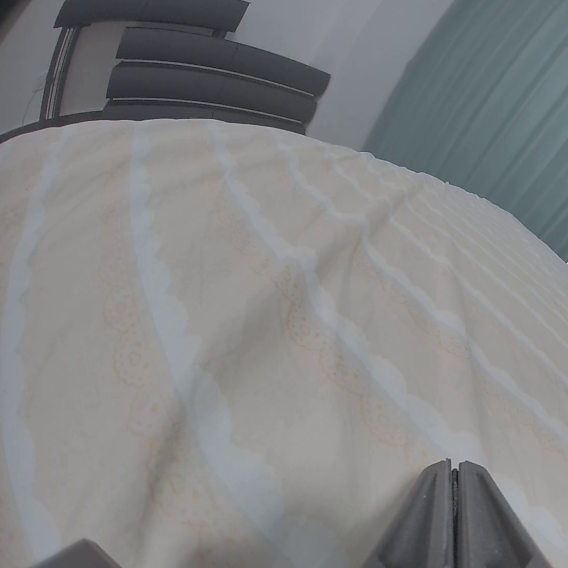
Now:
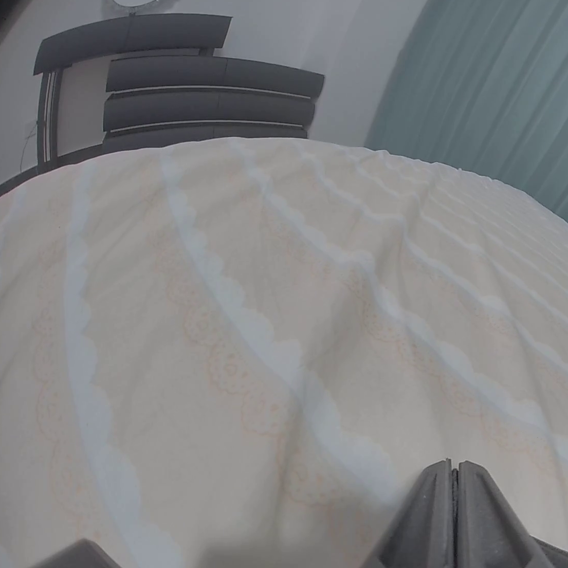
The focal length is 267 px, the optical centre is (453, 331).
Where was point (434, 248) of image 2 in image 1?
[395, 255]
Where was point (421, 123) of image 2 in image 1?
[419, 135]
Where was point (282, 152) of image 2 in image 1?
[258, 140]
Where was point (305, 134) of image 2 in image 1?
[302, 130]
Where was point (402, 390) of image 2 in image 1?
[312, 407]
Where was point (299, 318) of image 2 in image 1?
[217, 312]
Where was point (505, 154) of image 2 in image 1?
[497, 175]
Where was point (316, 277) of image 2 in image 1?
[250, 270]
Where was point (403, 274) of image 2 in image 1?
[351, 278]
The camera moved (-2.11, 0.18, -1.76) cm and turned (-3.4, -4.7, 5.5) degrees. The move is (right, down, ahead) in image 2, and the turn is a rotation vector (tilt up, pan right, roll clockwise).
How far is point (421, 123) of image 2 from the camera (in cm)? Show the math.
Match in image 1: (419, 135)
Lens distortion: too large to triangulate
Depth by eye ~ 144.7 cm
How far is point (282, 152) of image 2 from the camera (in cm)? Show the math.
Match in image 1: (258, 140)
Lens distortion: too large to triangulate
Depth by eye ~ 22.6 cm
